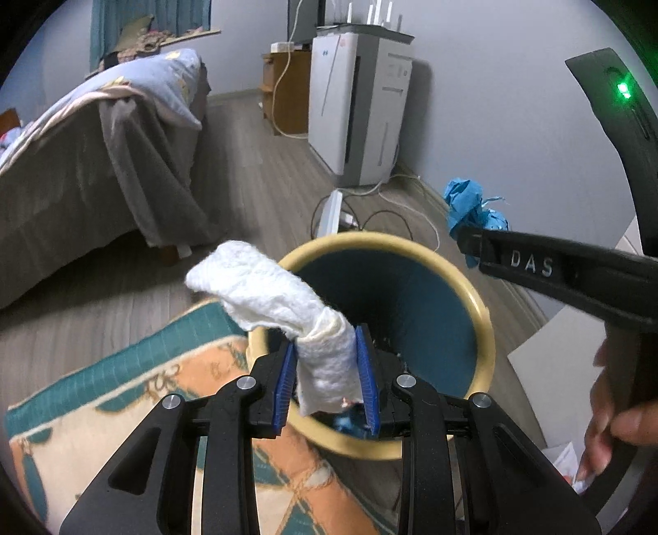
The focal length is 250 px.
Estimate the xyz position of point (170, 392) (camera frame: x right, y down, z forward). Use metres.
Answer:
(-0.155, 0.117, 0.191)

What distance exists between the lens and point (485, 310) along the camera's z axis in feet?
0.820

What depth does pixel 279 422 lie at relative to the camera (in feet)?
0.209

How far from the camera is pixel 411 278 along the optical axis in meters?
0.331

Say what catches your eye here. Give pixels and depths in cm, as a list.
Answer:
- trash bin (485,329): 23.5 cm
- crumpled white paper towel (284,296): 10.7 cm

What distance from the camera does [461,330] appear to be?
0.272m

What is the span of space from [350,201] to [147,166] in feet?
2.070

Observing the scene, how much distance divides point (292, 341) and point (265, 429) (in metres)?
0.049

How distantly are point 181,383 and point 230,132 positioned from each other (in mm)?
1527

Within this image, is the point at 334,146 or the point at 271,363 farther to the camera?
the point at 334,146

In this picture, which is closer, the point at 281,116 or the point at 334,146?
the point at 334,146

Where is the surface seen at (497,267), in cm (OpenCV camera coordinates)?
(6.3, -0.2, 8.0)

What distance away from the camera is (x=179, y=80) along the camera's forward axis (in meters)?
0.483

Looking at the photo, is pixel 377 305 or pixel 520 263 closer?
pixel 520 263

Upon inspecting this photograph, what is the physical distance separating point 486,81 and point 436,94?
0.674 ft

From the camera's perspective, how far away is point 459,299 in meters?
0.278

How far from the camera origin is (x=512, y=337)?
0.516 m

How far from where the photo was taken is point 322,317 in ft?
0.353
